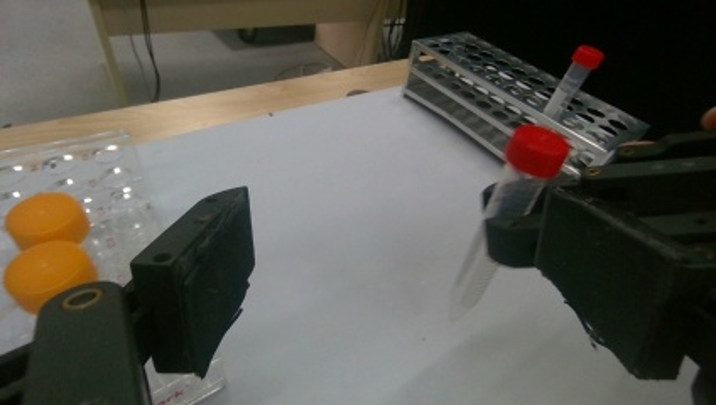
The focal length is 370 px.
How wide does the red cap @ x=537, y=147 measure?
about 2.0 centimetres

